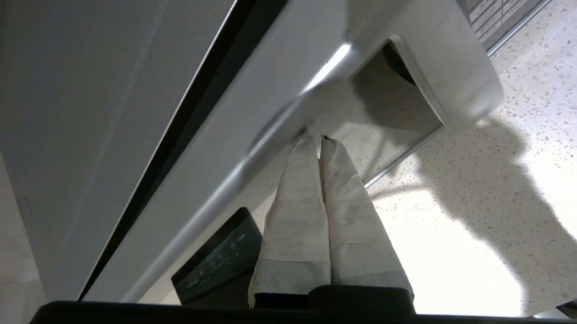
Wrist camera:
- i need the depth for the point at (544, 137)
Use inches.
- about 11 in
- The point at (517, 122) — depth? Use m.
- about 0.28 m
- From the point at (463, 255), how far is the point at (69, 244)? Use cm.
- about 38 cm
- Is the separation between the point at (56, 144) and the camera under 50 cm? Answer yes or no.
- yes
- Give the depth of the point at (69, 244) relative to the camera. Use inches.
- about 9 in
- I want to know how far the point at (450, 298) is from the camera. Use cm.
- about 33 cm
